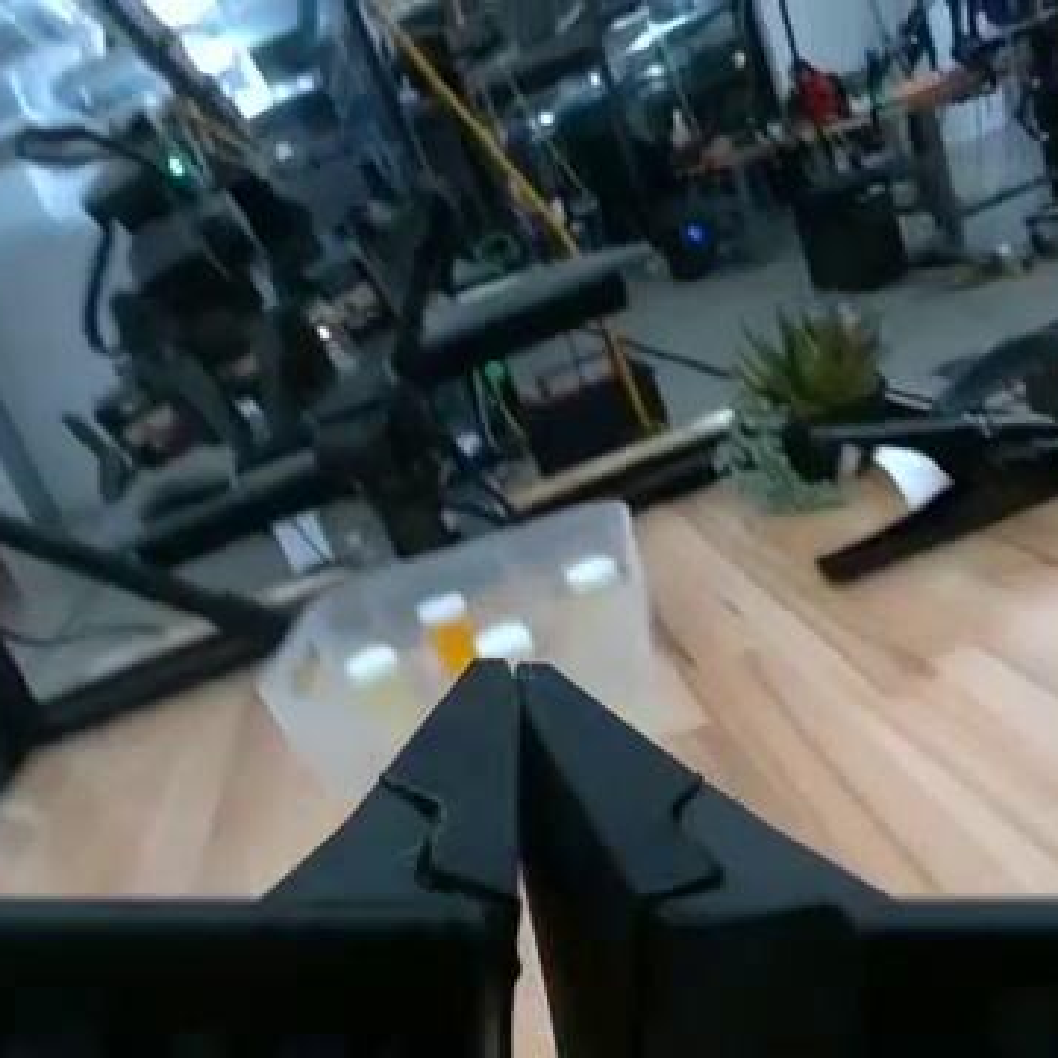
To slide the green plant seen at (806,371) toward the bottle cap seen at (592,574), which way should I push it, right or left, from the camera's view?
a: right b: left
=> b
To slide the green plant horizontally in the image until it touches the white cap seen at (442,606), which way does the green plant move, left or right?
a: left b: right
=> a
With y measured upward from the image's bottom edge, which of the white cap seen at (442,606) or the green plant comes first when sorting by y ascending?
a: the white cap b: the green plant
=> a
